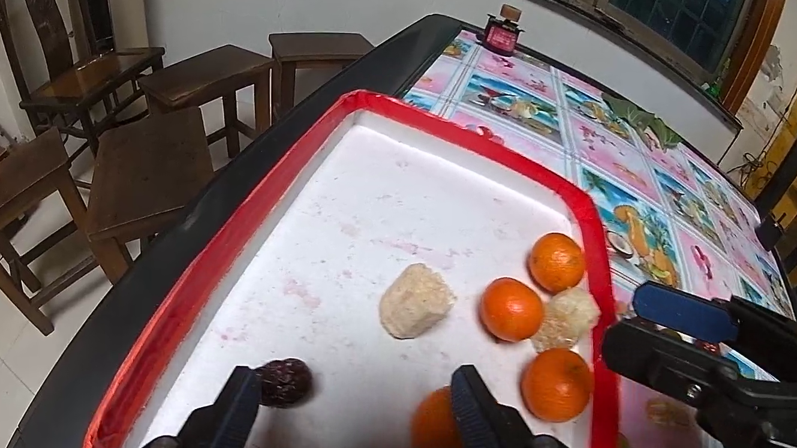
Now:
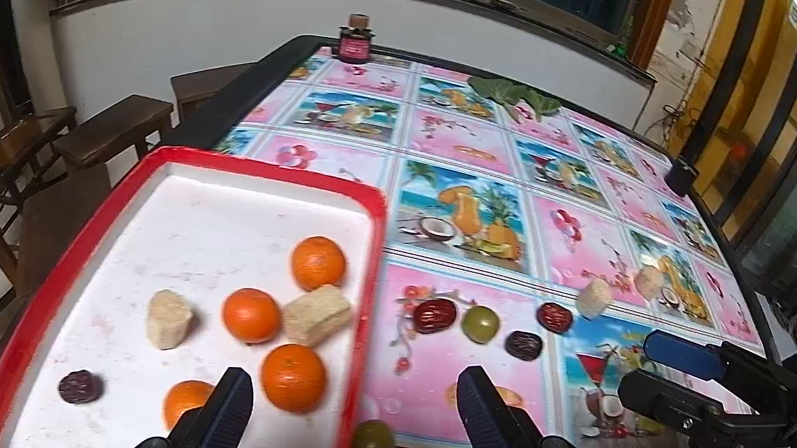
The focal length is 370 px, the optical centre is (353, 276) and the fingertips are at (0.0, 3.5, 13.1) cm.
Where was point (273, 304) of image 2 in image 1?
[538, 301]
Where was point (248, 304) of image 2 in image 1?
[520, 297]
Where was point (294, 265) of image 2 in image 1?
[539, 260]
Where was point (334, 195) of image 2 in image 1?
[545, 190]
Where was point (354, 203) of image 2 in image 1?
[562, 203]
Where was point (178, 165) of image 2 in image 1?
[373, 116]
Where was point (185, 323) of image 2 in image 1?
[445, 310]
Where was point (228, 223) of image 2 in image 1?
[444, 195]
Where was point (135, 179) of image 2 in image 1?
[329, 119]
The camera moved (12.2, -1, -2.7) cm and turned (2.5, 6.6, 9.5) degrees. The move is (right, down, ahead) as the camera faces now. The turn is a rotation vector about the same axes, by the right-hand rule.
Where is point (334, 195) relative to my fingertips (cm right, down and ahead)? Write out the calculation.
Match in image 1: (545, 190)
Lens distortion: too large to triangulate
Estimated depth ~ 29.8 cm
Right of the camera = (x - centre x) * depth / focal length = (334 - 353) * 29.8 / 370 = -1.5 cm
Down from the camera = (y - centre y) * depth / focal length = (195 - 276) * 29.8 / 370 = -6.5 cm
From the fingertips = (right, down, depth) - fingertips = (-1.5, -6.5, 29.8) - (0.0, 3.5, 13.1) = (-1.5, -10.0, 16.7) cm
Between the fingers? no
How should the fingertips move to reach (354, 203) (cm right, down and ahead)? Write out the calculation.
Match in image 1: (562, 203)
Lens distortion: too large to triangulate
Estimated depth ~ 30.0 cm
Right of the camera = (x - centre x) * depth / focal length = (354 - 353) * 30.0 / 370 = 0.1 cm
Down from the camera = (y - centre y) * depth / focal length = (203 - 276) * 30.0 / 370 = -5.9 cm
From the fingertips = (right, down, depth) - fingertips = (0.1, -5.9, 30.0) - (0.0, 3.5, 13.1) = (0.1, -9.4, 16.9) cm
Between the fingers? no
